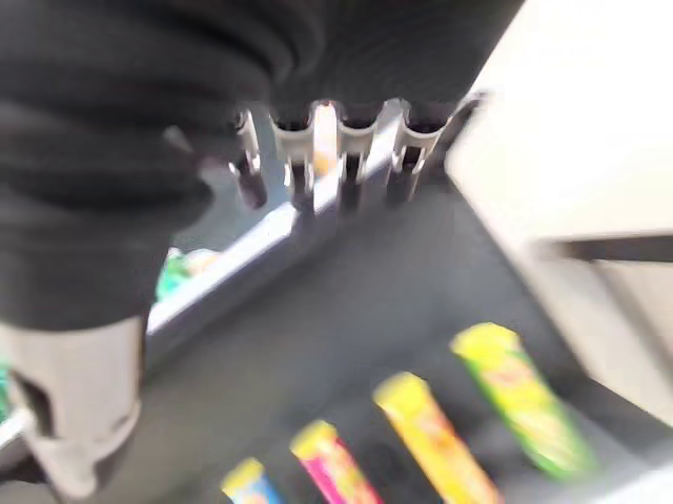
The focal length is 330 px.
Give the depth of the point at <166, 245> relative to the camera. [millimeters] About 70 millimeters
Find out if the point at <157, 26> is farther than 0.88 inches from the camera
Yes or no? Yes
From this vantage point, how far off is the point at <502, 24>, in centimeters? About 6 centimeters
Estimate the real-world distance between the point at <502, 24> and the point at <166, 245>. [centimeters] About 8 centimeters
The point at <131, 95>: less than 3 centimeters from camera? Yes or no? No
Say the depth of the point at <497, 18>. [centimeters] About 6 centimeters
